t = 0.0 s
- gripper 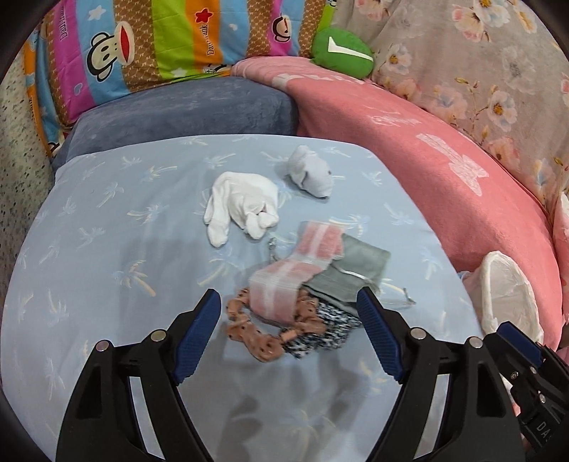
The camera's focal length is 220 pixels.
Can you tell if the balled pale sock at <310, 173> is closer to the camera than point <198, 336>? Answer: No.
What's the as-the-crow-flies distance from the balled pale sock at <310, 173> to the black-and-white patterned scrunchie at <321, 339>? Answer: Approx. 18.0 centimetres.
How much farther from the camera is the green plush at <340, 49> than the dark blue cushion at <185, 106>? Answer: Approx. 34.0 centimetres.
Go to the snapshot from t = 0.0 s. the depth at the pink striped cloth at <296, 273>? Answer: Approx. 17.3 centimetres.
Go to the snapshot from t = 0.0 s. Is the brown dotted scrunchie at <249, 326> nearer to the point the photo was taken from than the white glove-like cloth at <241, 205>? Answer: Yes.
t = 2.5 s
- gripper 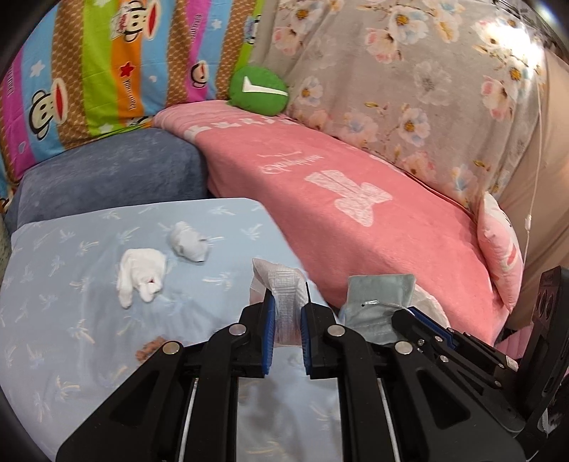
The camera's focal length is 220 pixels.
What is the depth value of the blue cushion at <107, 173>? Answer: Approx. 45.8 centimetres.
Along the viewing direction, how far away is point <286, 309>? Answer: Approx. 12.2 centimetres.
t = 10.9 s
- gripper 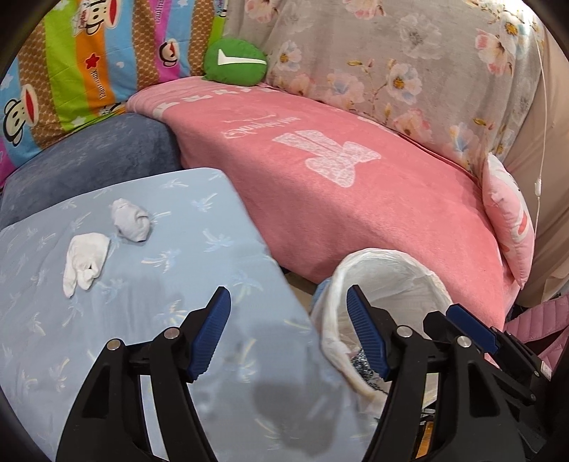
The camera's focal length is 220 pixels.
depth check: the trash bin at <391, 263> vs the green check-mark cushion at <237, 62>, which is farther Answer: The green check-mark cushion.
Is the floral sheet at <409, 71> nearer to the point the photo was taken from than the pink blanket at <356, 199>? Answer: No.
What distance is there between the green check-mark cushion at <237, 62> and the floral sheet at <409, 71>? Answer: Approx. 82.7 centimetres.
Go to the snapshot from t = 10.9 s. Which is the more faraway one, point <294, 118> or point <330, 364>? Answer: Point <294, 118>.
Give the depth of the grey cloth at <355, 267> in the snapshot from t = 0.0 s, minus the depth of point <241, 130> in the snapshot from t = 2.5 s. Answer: -54.5 centimetres.
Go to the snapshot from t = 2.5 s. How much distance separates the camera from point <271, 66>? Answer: Approx. 101.7 centimetres.
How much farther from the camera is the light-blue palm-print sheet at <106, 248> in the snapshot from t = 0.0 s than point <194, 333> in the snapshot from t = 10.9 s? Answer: 10.6 centimetres.
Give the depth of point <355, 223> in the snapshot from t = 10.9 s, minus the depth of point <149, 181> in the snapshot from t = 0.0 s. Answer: 11.4 centimetres.
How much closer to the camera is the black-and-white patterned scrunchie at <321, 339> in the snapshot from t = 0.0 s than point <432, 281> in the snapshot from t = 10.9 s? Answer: 15.5 centimetres.
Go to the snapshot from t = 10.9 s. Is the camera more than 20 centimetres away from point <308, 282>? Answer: Yes.
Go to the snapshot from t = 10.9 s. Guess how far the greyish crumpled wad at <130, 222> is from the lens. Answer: Approx. 24.3 centimetres.
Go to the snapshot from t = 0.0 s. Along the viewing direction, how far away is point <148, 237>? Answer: Approx. 20.1 centimetres.
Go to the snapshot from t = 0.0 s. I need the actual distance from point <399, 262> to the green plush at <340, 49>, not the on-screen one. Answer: Approx. 114.9 centimetres.
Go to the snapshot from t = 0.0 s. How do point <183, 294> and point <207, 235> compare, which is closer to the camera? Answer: Point <183, 294>.
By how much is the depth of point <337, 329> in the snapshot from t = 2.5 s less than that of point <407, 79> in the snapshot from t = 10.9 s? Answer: 54.0 centimetres.
